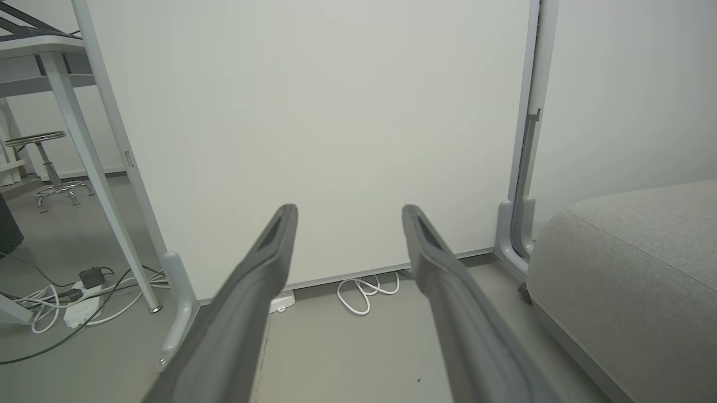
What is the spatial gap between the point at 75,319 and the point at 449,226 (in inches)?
47.86

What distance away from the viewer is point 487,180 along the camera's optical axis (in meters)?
0.80

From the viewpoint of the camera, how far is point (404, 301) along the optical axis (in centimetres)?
81.2

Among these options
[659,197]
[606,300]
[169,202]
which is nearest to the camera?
[606,300]

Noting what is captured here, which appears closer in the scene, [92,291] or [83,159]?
[83,159]

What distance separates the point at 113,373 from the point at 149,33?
81.7cm

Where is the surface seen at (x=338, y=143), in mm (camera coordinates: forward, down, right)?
(684, -122, -50)

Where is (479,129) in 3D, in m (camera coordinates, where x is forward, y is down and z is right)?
(0.736, -0.172, 0.327)

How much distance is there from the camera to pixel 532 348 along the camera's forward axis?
2.085ft

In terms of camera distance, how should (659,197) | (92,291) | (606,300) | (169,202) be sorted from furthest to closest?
(92,291), (169,202), (659,197), (606,300)

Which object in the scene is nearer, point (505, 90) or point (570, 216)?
point (570, 216)

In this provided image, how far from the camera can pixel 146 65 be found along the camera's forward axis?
22.00 inches

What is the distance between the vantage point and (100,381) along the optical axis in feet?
2.07

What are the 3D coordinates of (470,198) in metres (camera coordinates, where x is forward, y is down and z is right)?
(0.810, 0.018, 0.333)

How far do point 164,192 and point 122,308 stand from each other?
0.54 m

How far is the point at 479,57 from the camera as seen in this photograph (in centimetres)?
66.9

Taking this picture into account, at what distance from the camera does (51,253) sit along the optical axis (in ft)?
4.30

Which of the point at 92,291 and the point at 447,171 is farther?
the point at 92,291

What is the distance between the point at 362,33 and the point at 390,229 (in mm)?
509

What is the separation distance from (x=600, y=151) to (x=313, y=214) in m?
0.90

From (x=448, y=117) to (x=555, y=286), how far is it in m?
0.45

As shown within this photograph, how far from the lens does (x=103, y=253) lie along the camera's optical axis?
1.27 m

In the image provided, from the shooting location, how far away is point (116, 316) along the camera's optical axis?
0.84 metres
